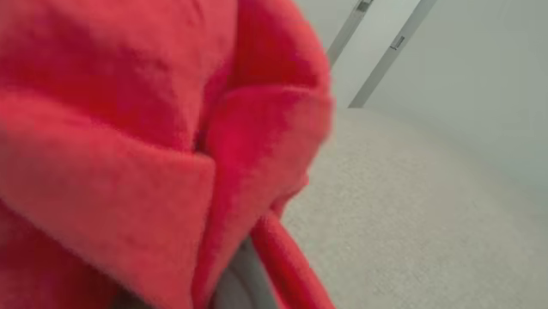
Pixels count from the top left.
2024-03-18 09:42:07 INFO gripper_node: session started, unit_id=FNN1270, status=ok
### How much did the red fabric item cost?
Can't tell from the photo.

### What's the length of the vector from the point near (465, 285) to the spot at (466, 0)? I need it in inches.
24.4

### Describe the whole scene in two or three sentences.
Folded, bunched red fabric fills the left side of the view, with a bit of grey showing beneath it. Behind it is a pale, speckled floor or surface. At the top right are white panels with grey strips running between them.

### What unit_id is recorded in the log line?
FNN1270

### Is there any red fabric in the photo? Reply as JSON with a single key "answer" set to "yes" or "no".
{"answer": "yes"}

